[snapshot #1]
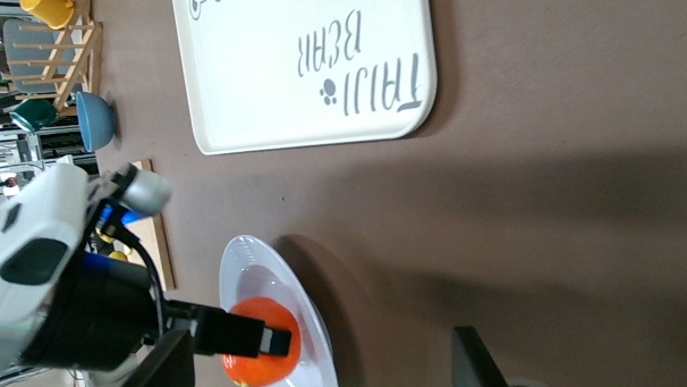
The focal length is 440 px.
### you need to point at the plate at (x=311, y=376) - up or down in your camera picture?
down

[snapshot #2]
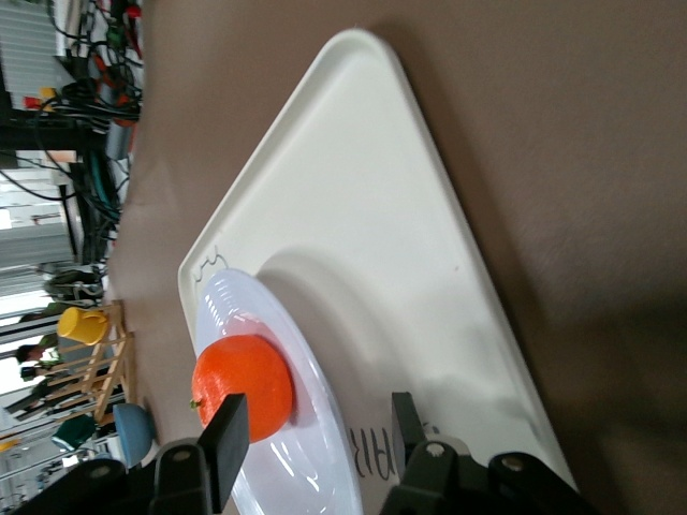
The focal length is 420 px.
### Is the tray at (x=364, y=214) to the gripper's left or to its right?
right

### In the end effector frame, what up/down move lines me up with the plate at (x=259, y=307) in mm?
up by 16

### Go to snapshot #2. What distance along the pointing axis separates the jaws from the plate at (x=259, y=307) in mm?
109

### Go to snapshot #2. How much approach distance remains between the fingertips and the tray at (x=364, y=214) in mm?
52

